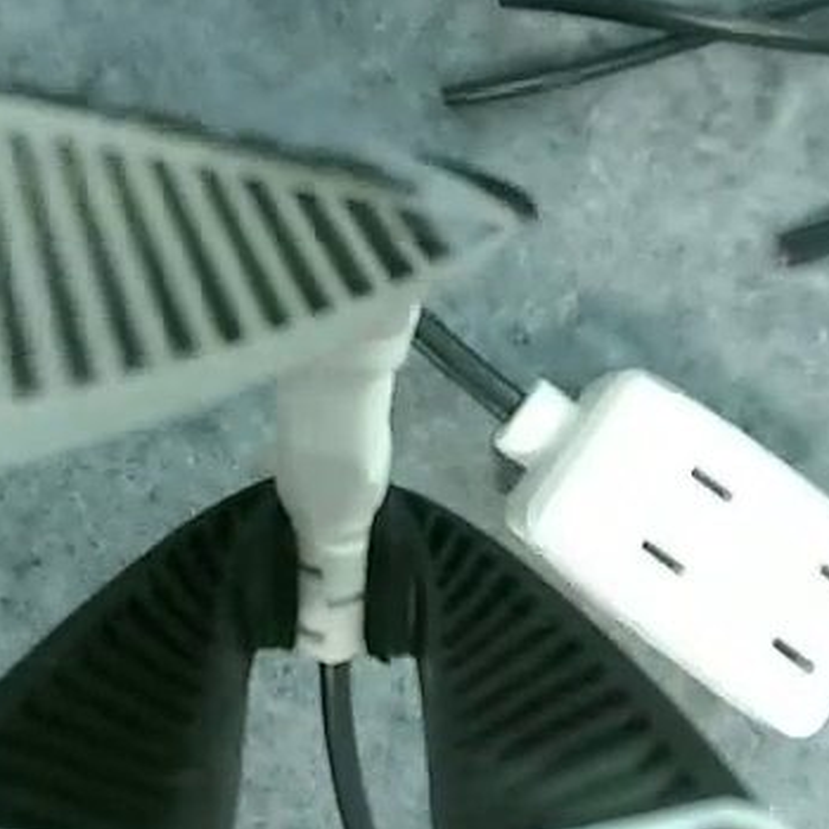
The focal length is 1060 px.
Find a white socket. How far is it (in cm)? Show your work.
Pixel: (714, 555)
Edges: (627, 626), (762, 446)
Size in the image = sqrt((762 - 627)**2 + (626 - 446)**2) = 225 px
Actual size ~ 3.0 cm
Depth = focal length * actual size / size in the image = 1060 * 3.0 / 225 = 14.1 cm
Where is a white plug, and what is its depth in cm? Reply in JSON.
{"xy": [344, 425], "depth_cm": 9.2}
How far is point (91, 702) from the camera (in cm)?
8.8
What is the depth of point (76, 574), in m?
0.155
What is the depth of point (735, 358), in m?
0.161
